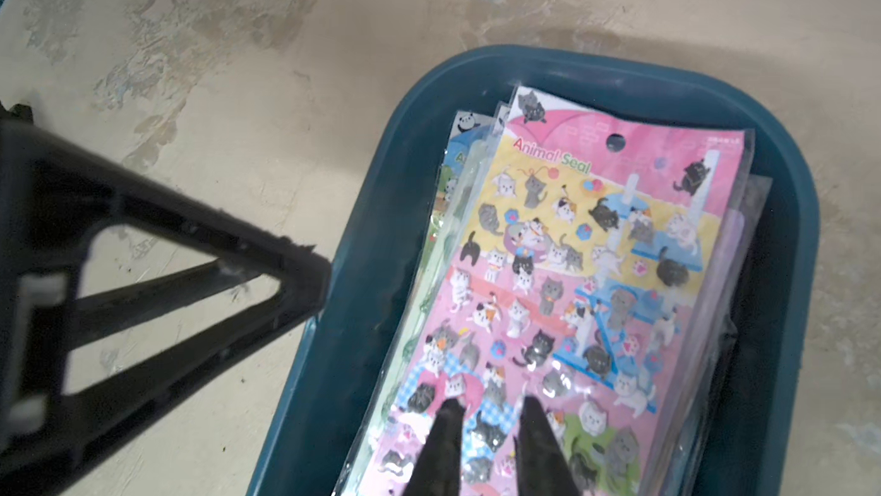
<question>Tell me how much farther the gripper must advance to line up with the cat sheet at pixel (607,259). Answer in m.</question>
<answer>0.080 m</answer>
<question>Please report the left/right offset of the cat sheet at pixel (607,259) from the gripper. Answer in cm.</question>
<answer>Right: 4.6 cm</answer>
